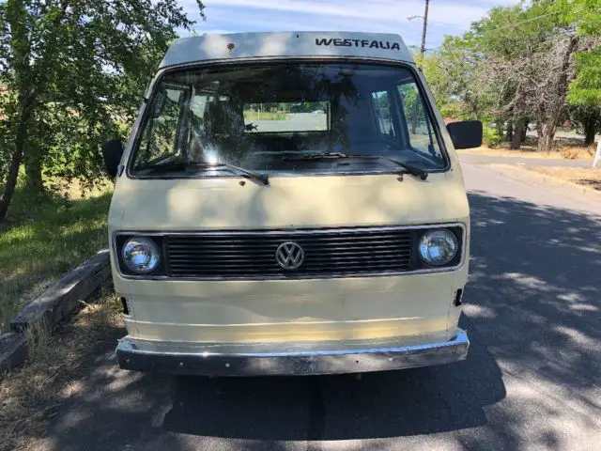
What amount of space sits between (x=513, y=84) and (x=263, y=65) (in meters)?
27.0

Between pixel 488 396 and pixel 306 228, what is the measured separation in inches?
68.3

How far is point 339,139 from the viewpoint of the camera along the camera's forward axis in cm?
341

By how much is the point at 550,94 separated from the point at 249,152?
85.5ft

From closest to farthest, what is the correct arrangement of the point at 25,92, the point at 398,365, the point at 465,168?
the point at 398,365 → the point at 25,92 → the point at 465,168

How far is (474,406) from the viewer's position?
10.8 feet

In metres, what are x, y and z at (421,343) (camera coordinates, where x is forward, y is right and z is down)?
(2.91, 0.66, 0.64)

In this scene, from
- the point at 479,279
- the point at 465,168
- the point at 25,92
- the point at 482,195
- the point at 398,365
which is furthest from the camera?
the point at 465,168

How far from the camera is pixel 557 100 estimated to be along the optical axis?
25.3m

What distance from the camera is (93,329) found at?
14.0 feet

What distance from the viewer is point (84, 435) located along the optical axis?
300cm

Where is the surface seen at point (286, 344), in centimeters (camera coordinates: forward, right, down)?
(286, -7, 64)

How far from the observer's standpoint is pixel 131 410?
3266 millimetres

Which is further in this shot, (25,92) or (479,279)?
(25,92)

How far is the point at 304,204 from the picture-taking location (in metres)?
2.75

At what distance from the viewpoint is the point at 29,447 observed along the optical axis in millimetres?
2865

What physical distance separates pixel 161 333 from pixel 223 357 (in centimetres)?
40

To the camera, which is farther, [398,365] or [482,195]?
[482,195]

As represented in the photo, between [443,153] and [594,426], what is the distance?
1814 millimetres

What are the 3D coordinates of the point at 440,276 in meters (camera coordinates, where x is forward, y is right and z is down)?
(2.84, 0.75, 0.27)

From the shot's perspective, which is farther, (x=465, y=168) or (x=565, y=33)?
(x=565, y=33)

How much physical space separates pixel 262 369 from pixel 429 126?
1.84 metres

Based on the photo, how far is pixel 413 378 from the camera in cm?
363
